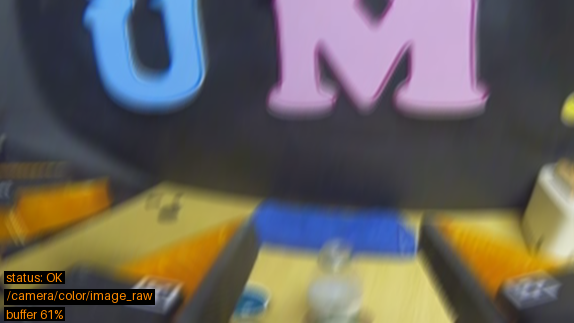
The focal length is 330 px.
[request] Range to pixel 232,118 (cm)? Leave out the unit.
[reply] 67.3
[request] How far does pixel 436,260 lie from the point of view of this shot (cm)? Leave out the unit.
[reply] 12.1
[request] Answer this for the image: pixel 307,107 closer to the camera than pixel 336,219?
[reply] yes
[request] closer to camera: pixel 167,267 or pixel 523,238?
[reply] pixel 167,267
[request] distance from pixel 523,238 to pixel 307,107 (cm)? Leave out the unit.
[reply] 57.8
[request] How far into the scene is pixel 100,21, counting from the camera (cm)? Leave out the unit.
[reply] 55.5
